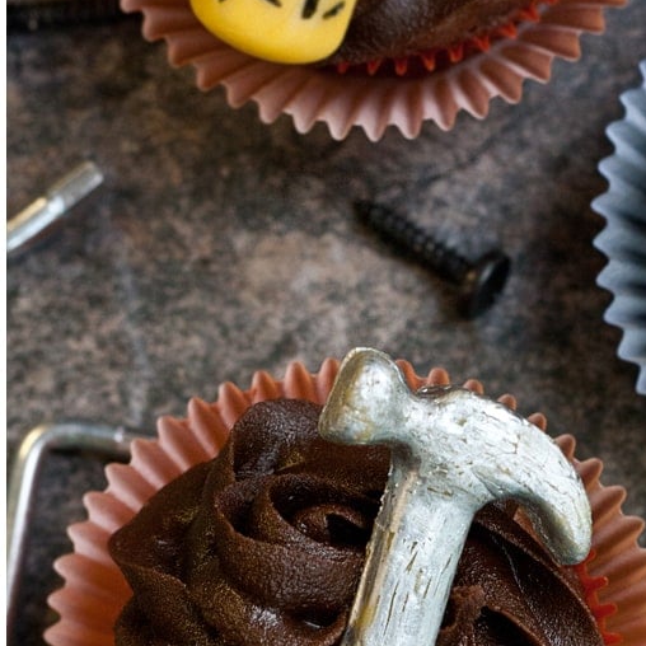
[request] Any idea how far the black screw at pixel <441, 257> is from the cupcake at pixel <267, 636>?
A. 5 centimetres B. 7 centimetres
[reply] B.
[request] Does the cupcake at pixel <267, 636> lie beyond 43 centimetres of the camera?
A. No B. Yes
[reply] A.
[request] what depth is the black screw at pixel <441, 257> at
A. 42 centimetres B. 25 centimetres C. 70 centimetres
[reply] B.
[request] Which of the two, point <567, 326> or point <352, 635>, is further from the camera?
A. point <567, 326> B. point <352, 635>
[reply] A.
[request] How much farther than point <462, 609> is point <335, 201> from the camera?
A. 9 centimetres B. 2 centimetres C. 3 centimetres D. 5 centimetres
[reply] D.
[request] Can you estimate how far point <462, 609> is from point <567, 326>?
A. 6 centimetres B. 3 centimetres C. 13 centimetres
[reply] A.
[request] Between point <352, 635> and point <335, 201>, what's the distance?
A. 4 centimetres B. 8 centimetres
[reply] B.
